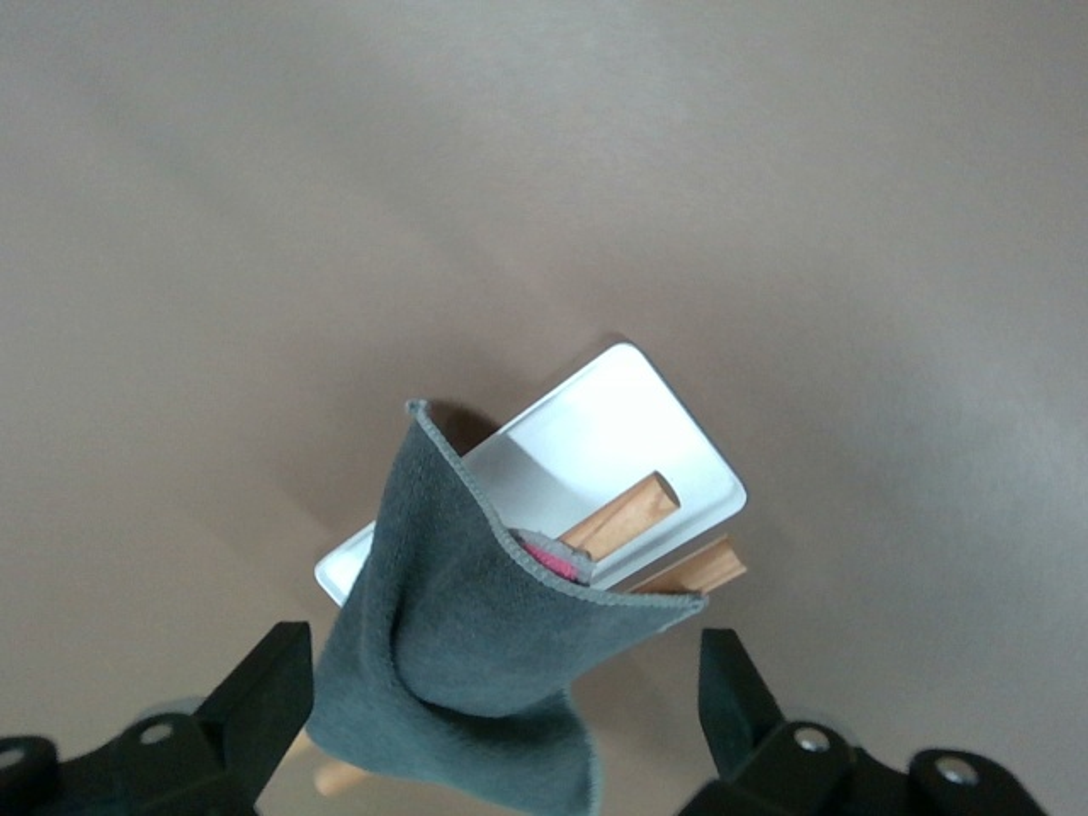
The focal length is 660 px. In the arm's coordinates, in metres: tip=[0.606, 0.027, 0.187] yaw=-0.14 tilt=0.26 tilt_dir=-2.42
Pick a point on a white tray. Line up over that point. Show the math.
White tray: pixel (614, 425)
Spot straight below the gripper: (552, 541)
Gap right in the picture ≈ 0.012 m
Gap up in the picture ≈ 0.004 m
Picture right, in the arm's axes = (cos(yaw), sin(yaw)) = (cos(-0.14), sin(-0.14)) = (0.990, -0.140)
Picture up, in the arm's axes = (-sin(yaw), cos(yaw)) = (0.140, 0.990)
Move = gap right × picture right + gap up × picture up = 0.012 × (0.990, -0.140) + 0.004 × (0.140, 0.990) = (0.012, 0.002) m
Target = tip + move = (0.606, 0.027) + (0.012, 0.002) = (0.618, 0.029) m
Length of the move = √(0.012² + 0.002²) = 0.012 m
Lined up before the move (within 0.02 m)? 0.012 < 0.02, so yes
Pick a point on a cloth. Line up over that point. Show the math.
Cloth: pixel (459, 645)
Spot straight below the gripper: (552, 541)
Gap right in the picture ≈ -0.033 m
Gap up in the picture ≈ -0.038 m
Picture right, in the arm's axes = (cos(yaw), sin(yaw)) = (cos(-0.14), sin(-0.14)) = (0.990, -0.140)
Picture up, in the arm's axes = (-sin(yaw), cos(yaw)) = (0.140, 0.990)
Move = gap right × picture right + gap up × picture up = -0.033 × (0.990, -0.140) + (-0.038) × (0.140, 0.990) = (-0.038, -0.033) m
Target = tip + move = (0.606, 0.027) + (-0.038, -0.033) = (0.568, -0.006) m
Length of the move = √((-0.038)² + (-0.033)²) = 0.050 m
Lined up before the move (within 0.02 m)? 0.050 ≥ 0.02, so no
